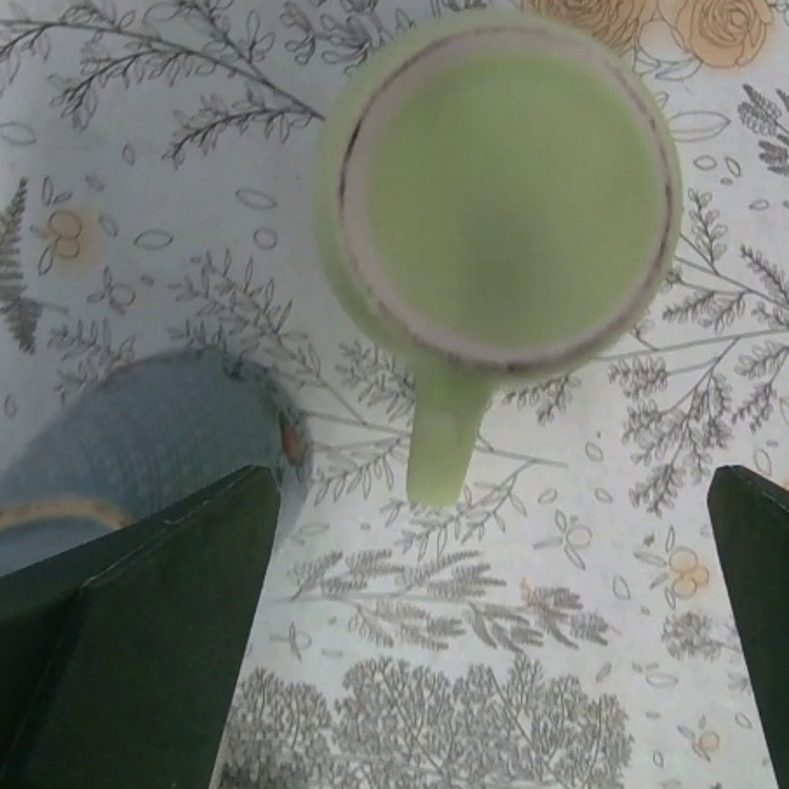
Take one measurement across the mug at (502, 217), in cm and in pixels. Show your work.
Actual size: about 6.0 cm
Edge pixels: (430, 21), (560, 372)
Size in pixels = sqrt((560 - 430)^2 + (372 - 21)^2) = 374 px
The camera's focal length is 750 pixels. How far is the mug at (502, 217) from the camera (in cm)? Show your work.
Distance from the camera = focal length * actual size / size in pixels = 750 * 6.0 / 374 = 12.0 cm
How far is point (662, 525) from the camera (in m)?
0.247
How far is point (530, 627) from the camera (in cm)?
25.1
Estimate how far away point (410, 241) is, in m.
0.122
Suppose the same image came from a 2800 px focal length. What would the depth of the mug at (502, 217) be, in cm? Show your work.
Distance from the camera = focal length * actual size / size in pixels = 2800 * 6.0 / 374 = 44.9 cm
